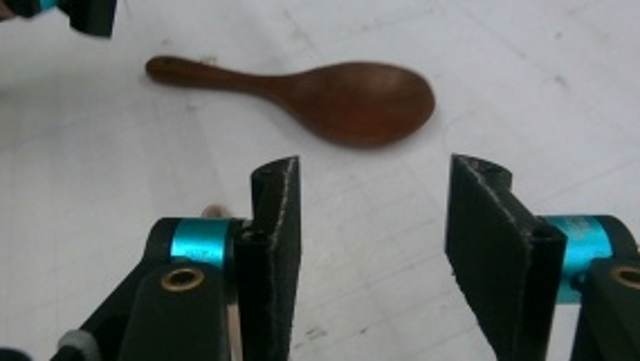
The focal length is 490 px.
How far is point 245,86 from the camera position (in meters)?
0.34

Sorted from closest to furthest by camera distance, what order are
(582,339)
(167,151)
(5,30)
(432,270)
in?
1. (582,339)
2. (432,270)
3. (167,151)
4. (5,30)

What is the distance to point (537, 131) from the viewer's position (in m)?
0.29

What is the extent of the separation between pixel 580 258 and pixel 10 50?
482 mm

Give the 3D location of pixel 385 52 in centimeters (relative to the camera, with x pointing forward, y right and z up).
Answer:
(36.4, 4.9, 9.6)

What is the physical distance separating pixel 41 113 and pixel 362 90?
0.23 m

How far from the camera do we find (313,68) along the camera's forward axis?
332 millimetres

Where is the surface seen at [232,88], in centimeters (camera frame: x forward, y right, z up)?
(34.1, -6.1, 6.4)

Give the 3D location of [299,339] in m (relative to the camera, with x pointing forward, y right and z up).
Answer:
(0.219, -0.009, -0.071)

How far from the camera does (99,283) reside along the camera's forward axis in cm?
25.0

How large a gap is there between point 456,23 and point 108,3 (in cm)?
27.3

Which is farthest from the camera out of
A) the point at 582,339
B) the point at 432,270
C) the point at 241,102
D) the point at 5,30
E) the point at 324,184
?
the point at 5,30

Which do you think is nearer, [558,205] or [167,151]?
[558,205]

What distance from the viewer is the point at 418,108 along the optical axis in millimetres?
297

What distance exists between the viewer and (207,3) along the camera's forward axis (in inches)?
17.47

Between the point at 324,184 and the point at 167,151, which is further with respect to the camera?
the point at 167,151

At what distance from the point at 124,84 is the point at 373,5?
212 mm

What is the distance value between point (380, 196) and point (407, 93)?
0.08m

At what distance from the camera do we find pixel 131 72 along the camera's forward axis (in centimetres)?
37.9

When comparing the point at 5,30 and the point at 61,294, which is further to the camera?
the point at 5,30

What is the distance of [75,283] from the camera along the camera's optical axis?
0.25m

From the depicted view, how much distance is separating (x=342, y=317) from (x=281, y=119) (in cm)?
14.7

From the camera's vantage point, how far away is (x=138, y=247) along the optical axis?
0.864 ft
